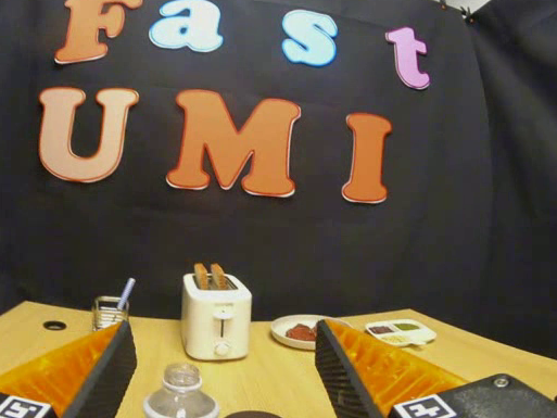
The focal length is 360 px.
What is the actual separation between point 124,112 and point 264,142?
1.268 ft

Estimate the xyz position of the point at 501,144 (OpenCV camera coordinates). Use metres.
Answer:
(0.879, -0.256, 1.168)

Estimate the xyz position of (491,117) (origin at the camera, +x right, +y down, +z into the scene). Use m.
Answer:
(0.876, -0.389, 1.207)

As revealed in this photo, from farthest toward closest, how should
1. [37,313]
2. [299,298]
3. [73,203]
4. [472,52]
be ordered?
[472,52] > [299,298] > [73,203] > [37,313]

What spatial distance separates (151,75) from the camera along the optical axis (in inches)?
34.04

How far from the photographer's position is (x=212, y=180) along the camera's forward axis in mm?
892

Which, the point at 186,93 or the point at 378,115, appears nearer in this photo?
the point at 186,93

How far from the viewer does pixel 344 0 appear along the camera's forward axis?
1.051 meters

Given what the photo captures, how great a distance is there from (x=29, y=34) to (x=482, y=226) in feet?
5.641

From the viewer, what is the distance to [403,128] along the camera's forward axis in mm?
1073

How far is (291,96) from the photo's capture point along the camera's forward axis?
961 millimetres

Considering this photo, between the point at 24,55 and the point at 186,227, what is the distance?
79.0 centimetres

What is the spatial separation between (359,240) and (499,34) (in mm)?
1215

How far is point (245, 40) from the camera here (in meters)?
0.936

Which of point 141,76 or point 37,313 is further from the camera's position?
point 141,76

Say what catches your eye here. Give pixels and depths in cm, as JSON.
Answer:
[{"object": "straw", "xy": [128, 290], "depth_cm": 67.7}, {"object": "small plate", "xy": [299, 331], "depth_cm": 71.7}, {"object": "white toaster", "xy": [216, 315], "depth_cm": 59.1}, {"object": "tray", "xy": [399, 333], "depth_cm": 73.1}]

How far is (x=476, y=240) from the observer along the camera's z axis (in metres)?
1.147

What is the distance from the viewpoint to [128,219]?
83.7 centimetres
